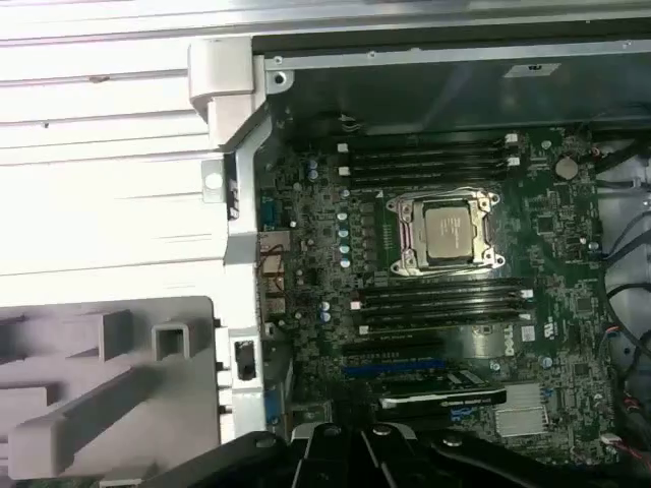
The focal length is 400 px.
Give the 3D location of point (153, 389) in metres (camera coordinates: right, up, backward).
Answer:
(-0.154, -0.126, -0.360)

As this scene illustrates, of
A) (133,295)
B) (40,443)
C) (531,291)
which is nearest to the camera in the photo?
(40,443)

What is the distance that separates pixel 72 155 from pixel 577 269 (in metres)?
0.48

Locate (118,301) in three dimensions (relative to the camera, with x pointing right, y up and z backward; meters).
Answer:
(-0.187, -0.047, -0.365)

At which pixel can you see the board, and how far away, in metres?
(305, 263), 0.356 metres

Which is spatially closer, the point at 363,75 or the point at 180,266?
the point at 363,75

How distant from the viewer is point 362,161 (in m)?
0.36

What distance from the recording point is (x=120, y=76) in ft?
1.24

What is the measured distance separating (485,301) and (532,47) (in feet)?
0.69

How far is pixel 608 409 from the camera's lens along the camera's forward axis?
14.05 inches

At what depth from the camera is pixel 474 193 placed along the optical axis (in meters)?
0.36

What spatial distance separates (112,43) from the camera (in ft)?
1.24

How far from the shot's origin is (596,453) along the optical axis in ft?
1.17

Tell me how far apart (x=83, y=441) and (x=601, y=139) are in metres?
0.48

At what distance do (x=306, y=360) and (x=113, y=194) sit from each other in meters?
0.23

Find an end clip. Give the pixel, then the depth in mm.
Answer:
[344, 149], 343 mm

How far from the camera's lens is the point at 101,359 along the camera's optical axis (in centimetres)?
32.5

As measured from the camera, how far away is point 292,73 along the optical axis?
21.3 centimetres

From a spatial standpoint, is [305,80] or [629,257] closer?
[305,80]
